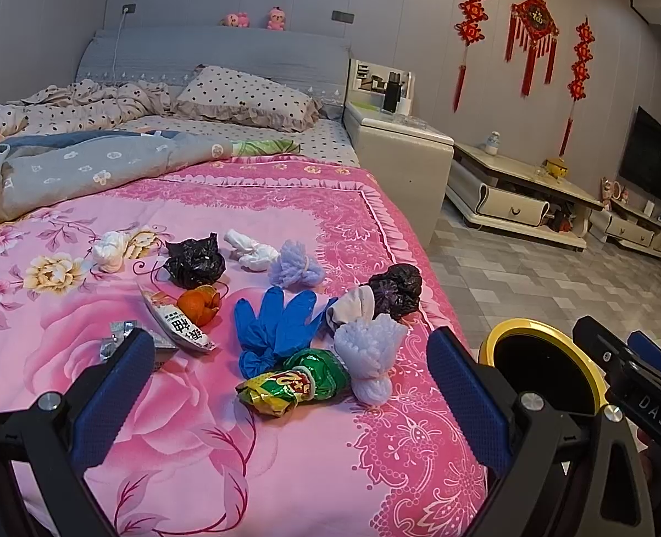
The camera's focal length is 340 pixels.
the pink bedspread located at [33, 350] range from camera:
9.4 inches
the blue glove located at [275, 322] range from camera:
13.2 inches
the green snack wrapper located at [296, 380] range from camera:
9.9 inches
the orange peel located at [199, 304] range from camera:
13.4 inches
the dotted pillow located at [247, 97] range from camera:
63.4 inches
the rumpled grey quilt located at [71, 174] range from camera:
23.1 inches
